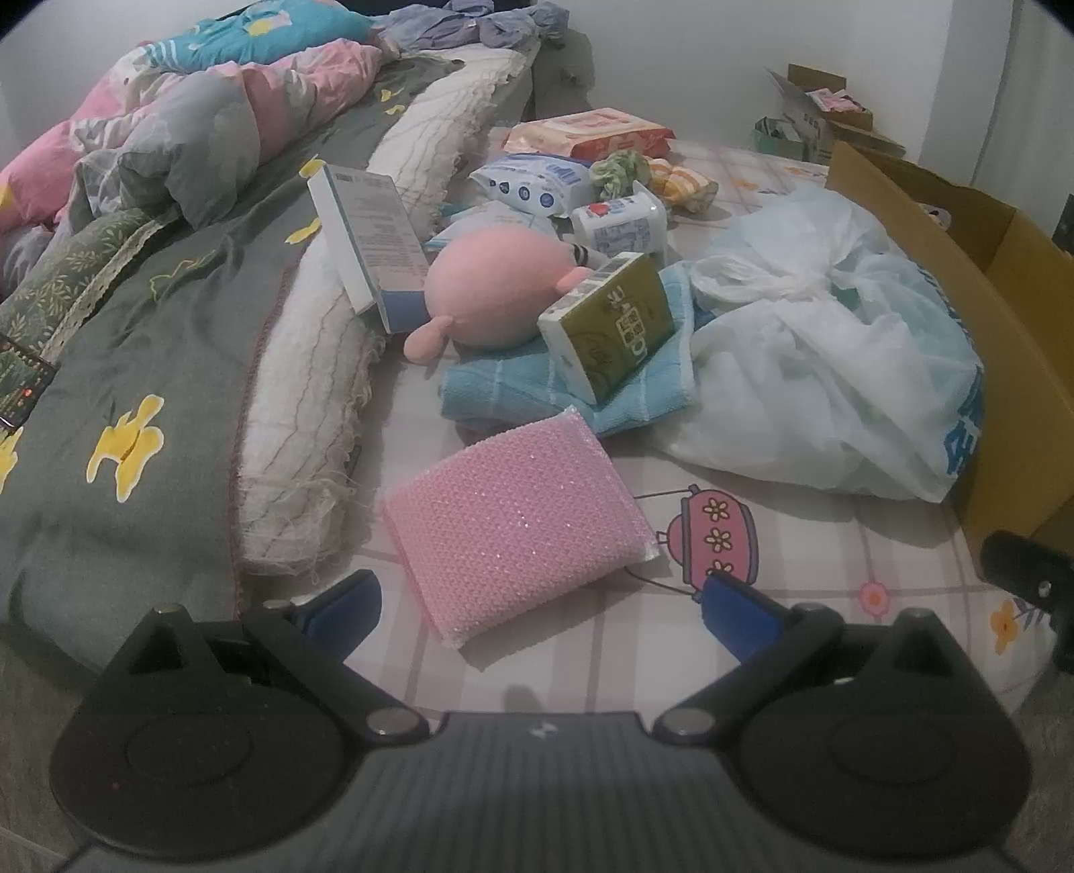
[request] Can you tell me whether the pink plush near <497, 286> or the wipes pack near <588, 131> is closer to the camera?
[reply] The pink plush.
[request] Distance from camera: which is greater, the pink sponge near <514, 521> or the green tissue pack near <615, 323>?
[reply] The green tissue pack.
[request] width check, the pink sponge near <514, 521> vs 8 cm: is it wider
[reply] Yes.
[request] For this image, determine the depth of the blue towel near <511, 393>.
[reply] 26.3 cm.
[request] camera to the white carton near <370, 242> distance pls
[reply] 29.5 cm.
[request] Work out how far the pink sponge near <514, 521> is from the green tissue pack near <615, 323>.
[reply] 11.8 cm.
